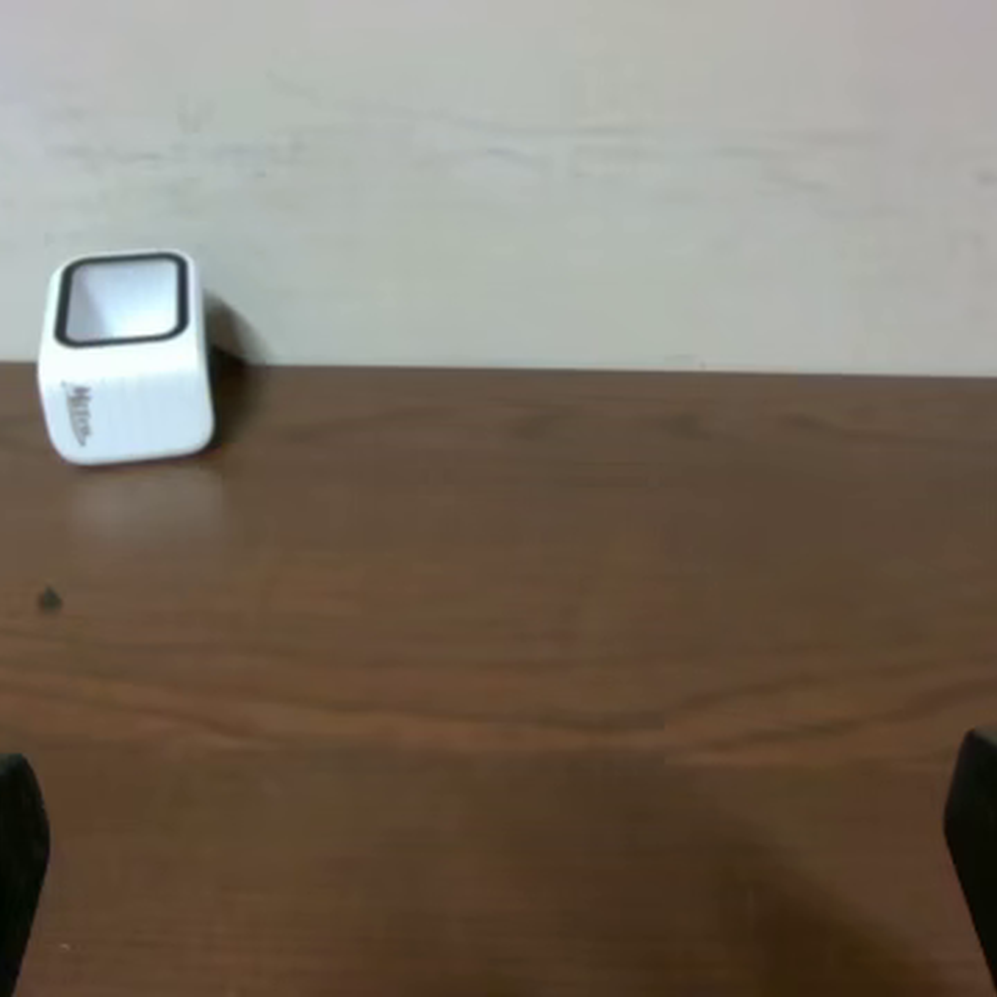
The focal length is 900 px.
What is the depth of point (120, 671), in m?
0.354
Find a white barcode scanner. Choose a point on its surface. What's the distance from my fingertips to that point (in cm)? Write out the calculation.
Where the fingertips would meet: pixel (477, 825), depth ≈ 9.5 cm
White barcode scanner: pixel (120, 350), depth ≈ 47.1 cm
Forward = object depth − fingertip depth = 47.1 − 9.5 = 37.6 cm
Right of the fingertips ≈ -18.8 cm
Down from the fingertips ≈ -11.1 cm
Distance = √(forward² + right² + down²) = √(37.6² + (-18.8)² + (-11.1)²) = 43.5 cm
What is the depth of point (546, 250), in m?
0.555
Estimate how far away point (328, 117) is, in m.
0.525
